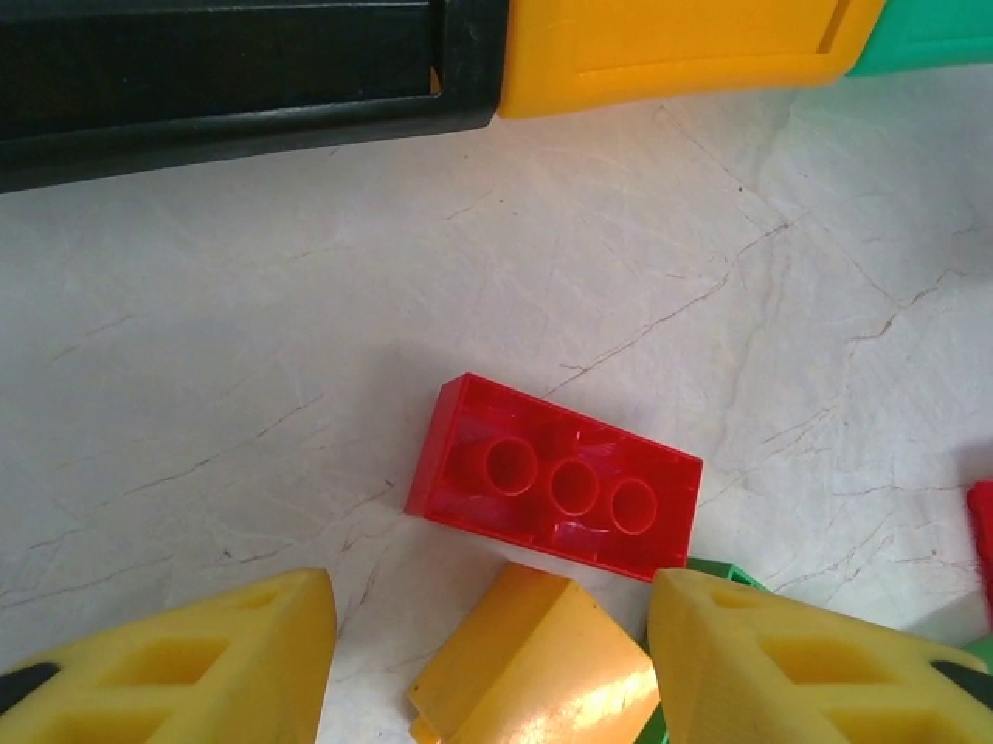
### up or down in the image to move the gripper away from the yellow lego seen at [536, 657]?
Up.

### Is the end effector's horizontal position to the left of the red lego seen at [554, 498]? Answer yes or no.
Yes.

### Could you work out how the red lego seen at [554, 498] must move to reach the yellow lego seen at [536, 657], in terms of the camera's left/right, up/down and forward/back?
0.2 inches to the left, 1.1 inches down, 0.7 inches back.

